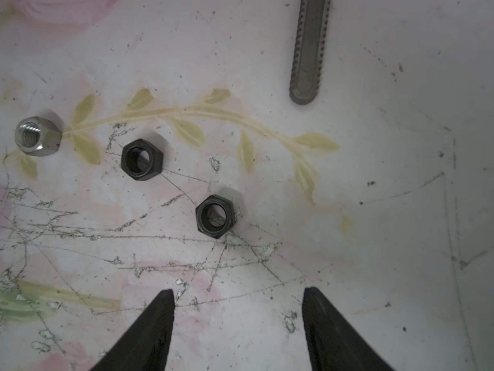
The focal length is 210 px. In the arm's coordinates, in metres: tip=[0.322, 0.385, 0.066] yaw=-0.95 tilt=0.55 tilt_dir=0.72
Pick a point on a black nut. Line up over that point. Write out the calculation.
Black nut: at (215, 216)
Going straight down, the gripper lands at: (241, 269)
Gap right in the image ≈ -0.019 m
Gap up in the image ≈ 0.033 m
Image right, in the arm's axes = (cos(yaw), sin(yaw)) = (cos(-0.95), sin(-0.95)) = (0.582, -0.813)
Image up, in the arm's axes = (-sin(yaw), cos(yaw)) = (0.813, 0.582)
Move = gap right × image right + gap up × image up = -0.019 × (0.582, -0.813) + 0.033 × (0.813, 0.582) = (0.016, 0.035) m
Goal = tip + move = (0.322, 0.385) + (0.016, 0.035) = (0.338, 0.420) m
Distance to move = √(0.016² + 0.035²) = 0.038 m
Lined up to begin with (within 0.02 m)? 0.038 ≥ 0.02, so no
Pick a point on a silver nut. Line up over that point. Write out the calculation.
Silver nut: at (37, 136)
Going straight down, the gripper lands at: (241, 269)
Gap right in the image ≈ -0.153 m
Gap up in the image ≈ 0.086 m
Image right, in the arm's axes = (cos(yaw), sin(yaw)) = (cos(-0.95), sin(-0.95)) = (0.582, -0.813)
Image up, in the arm's axes = (-sin(yaw), cos(yaw)) = (0.813, 0.582)
Move = gap right × image right + gap up × image up = -0.153 × (0.582, -0.813) + 0.086 × (0.813, 0.582) = (-0.019, 0.174) m
Goal = tip + move = (0.322, 0.385) + (-0.019, 0.174) = (0.303, 0.559) m
Distance to move = √((-0.019)² + 0.174²) = 0.175 m
Lined up to begin with (within 0.02 m)? 0.175 ≥ 0.02, so no
